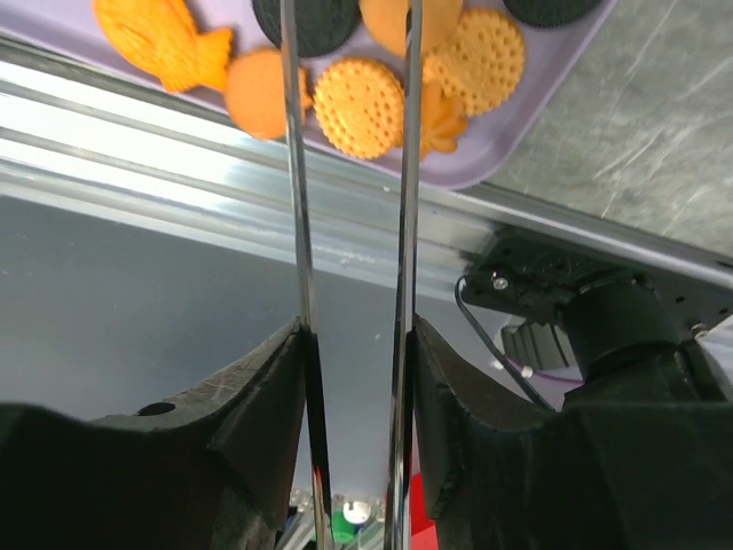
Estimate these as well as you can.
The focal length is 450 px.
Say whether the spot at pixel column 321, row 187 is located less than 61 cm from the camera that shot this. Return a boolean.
True
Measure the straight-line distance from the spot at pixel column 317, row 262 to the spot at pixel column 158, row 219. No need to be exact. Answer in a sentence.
They're about 11 cm apart.
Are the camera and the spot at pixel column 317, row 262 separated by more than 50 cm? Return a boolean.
False
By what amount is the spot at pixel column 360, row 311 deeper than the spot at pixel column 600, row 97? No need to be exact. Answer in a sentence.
The spot at pixel column 360, row 311 is farther by 12 cm.
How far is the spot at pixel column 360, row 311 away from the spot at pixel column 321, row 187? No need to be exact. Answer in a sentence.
They're about 11 cm apart.
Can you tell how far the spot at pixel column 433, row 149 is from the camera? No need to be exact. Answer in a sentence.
It's about 23 cm away.
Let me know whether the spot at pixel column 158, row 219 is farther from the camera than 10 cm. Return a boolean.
True
